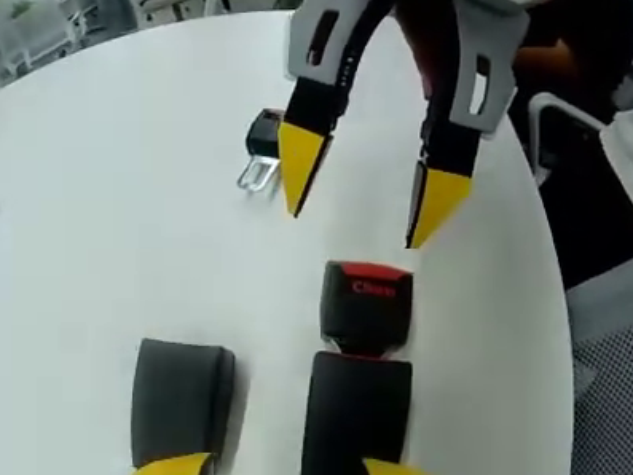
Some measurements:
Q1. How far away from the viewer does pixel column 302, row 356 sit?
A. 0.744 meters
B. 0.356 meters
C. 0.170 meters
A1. C

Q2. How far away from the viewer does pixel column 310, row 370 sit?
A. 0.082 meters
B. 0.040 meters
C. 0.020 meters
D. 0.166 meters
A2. D

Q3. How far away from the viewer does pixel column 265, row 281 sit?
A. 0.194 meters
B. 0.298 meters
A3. A

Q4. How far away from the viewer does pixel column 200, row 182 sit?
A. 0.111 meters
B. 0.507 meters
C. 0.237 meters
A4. C

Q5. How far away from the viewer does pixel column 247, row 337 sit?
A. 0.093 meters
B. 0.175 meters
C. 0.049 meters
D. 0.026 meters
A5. B

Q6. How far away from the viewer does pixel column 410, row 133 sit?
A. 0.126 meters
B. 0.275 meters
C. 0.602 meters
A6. B

